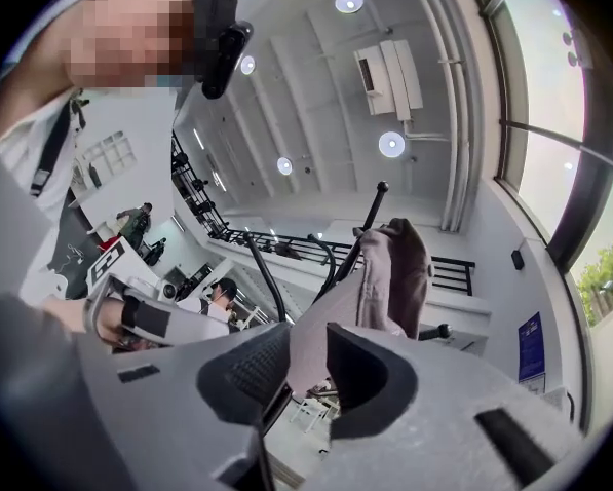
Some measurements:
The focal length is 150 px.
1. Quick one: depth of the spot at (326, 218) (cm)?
It's roughly 450.1 cm from the lens.
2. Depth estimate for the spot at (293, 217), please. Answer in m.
That's 5.304 m.
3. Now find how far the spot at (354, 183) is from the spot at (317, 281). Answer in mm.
It's about 3531 mm.
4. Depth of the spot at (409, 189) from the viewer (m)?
Its depth is about 3.496 m.
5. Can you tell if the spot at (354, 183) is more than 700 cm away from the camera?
no
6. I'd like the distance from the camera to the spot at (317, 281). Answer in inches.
About 98.5 in.
